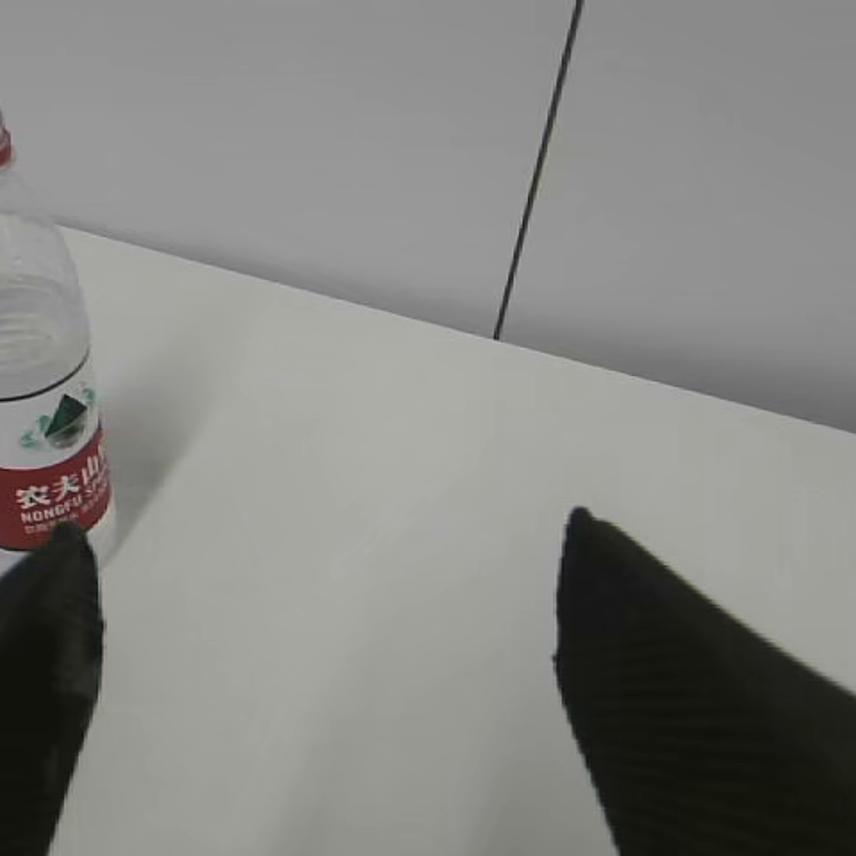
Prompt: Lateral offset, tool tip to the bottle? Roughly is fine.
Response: 114 mm to the left

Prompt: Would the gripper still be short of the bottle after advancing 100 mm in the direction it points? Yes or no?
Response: Yes

